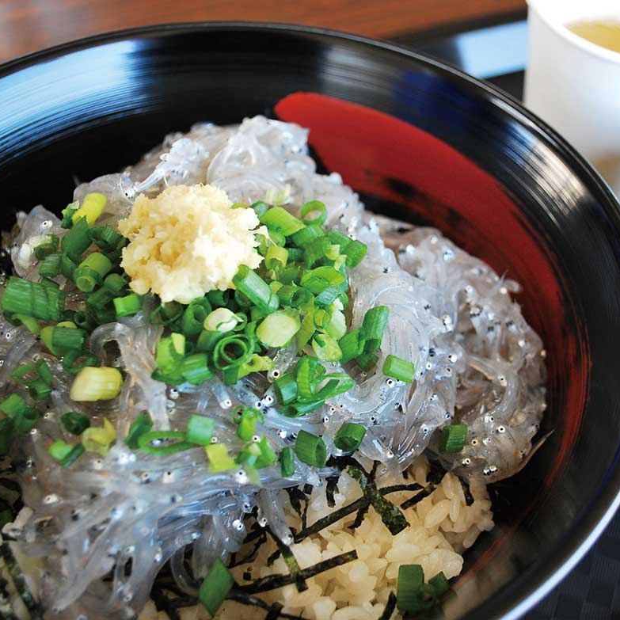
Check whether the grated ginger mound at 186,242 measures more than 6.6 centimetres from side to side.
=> no
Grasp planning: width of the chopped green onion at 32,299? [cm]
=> 0.8 centimetres
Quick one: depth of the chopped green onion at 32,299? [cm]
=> 23.5 centimetres
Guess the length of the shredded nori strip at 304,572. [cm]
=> 2.7 centimetres
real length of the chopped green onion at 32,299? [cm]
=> 1.4 centimetres
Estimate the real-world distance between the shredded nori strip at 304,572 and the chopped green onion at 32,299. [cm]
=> 8.8 centimetres
